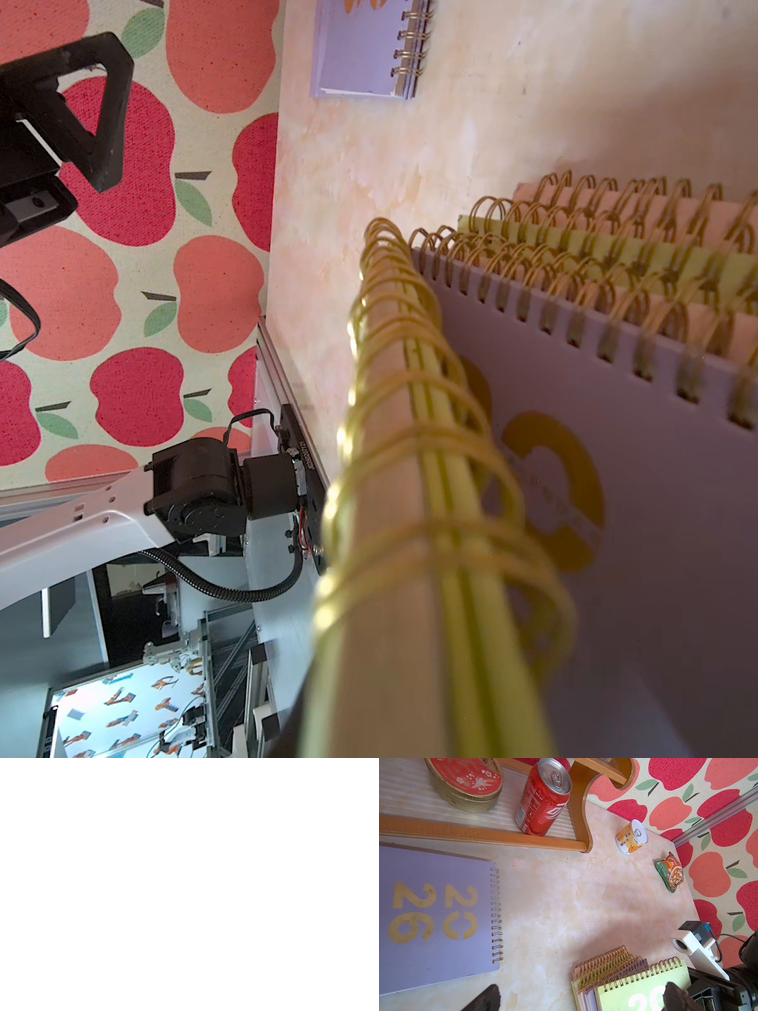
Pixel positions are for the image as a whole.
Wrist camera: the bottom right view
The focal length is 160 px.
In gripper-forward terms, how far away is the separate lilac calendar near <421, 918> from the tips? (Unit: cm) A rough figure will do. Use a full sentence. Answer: Along where the gripper points, the separation between its tips and the separate lilac calendar near <421, 918> is 9cm.
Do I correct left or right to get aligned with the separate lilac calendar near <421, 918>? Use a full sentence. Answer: Relative to the gripper, the separate lilac calendar near <421, 918> is on the left.
